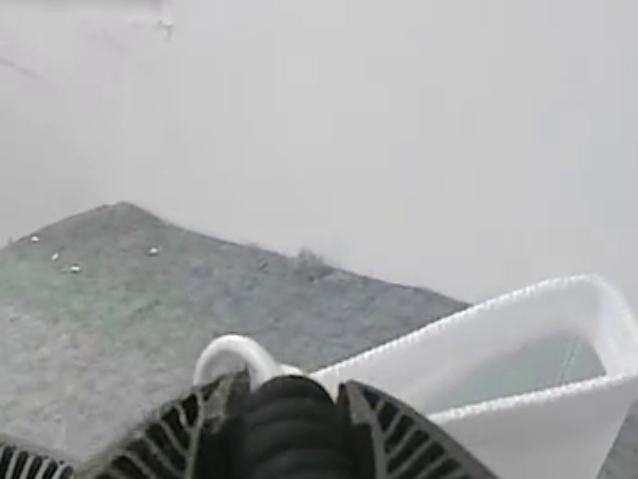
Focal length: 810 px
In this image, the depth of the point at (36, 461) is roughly 18.8 cm.
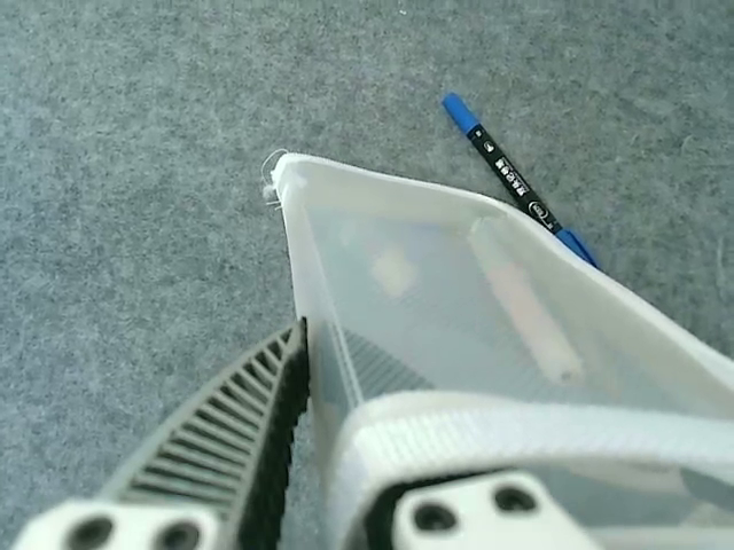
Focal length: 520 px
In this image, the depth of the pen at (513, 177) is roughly 29.9 cm.
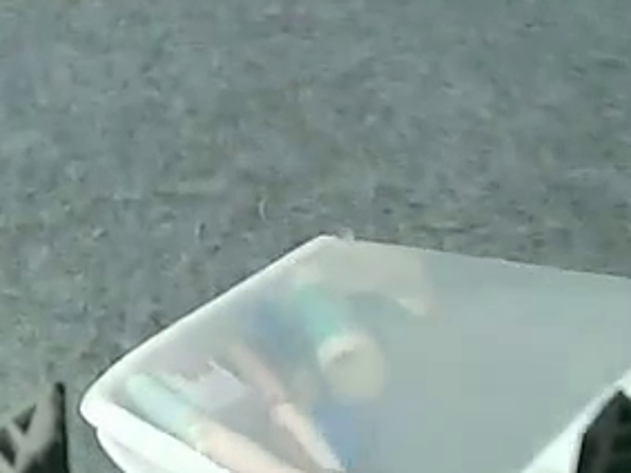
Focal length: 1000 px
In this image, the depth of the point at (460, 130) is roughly 49.8 cm.
